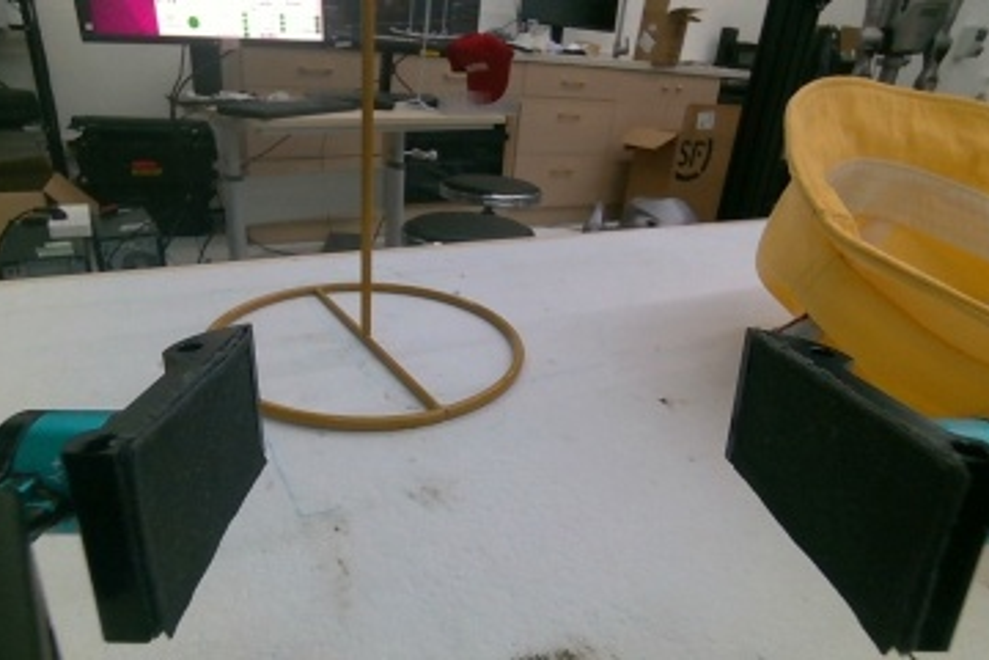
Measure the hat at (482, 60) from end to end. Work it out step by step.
True size ≈ 18.6 cm
Endpoints: (468, 36), (502, 93)
Apparent size = √((502 - 468)² + (93 - 36)²) = 66 px
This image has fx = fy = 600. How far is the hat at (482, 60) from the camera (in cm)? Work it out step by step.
Distance = focal length · true size / apparent size = 600 · 18.6 / 66 = 169.1 cm
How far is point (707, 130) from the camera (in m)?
2.953
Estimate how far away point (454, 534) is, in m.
0.181
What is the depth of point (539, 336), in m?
0.321
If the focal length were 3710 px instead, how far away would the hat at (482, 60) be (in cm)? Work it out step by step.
Distance = focal length · true size / apparent size = 3710 · 18.6 / 66 = 1045.5 cm
